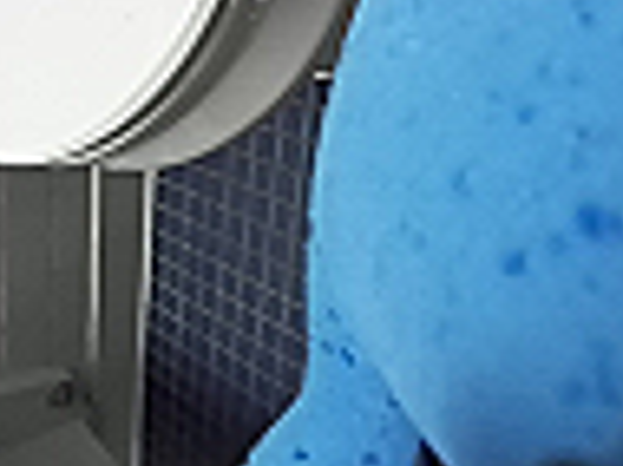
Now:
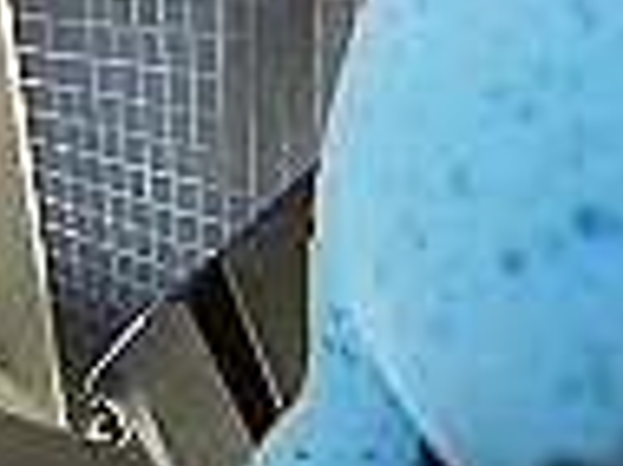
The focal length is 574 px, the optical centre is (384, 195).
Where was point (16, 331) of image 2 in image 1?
[112, 397]
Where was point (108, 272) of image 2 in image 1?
[206, 363]
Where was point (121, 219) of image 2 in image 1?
[229, 321]
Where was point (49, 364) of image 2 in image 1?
[132, 426]
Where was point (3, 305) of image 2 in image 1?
[105, 371]
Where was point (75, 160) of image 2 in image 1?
[195, 258]
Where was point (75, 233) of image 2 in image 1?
[180, 319]
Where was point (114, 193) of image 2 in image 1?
[227, 297]
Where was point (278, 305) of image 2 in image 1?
out of view
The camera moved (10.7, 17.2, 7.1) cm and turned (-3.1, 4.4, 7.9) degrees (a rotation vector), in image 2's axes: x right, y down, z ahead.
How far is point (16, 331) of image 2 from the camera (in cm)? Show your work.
In image 1: (112, 397)
Lens distortion: small
With the camera's turn undone = (112, 397) rotated by (3.1, -4.4, -7.9) degrees = (91, 409)
Shift in y = 409 - 331 = 78 px
Pixels from centre = 409 - 195 = 214 px
Depth = (focal length * move down - pixels from centre * move ahead) / shift = (574 * 17.2 - 214 * 7.1) / 78 = (9872.8 - 1519.4) / 78 = 8353.4 / 78 = 107.1 cm
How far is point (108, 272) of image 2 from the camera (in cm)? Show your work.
In image 1: (206, 363)
Lens distortion: small
With the camera's turn undone = (206, 363) rotated by (3.1, -4.4, -7.9) degrees = (183, 360)
Shift in y = 360 - 272 = 88 px
Pixels from centre = 360 - 195 = 165 px
Depth = (focal length * move down - pixels from centre * move ahead) / shift = (574 * 17.2 - 165 * 7.1) / 88 = (9872.8 - 1171.5) / 88 = 8701.3 / 88 = 98.9 cm
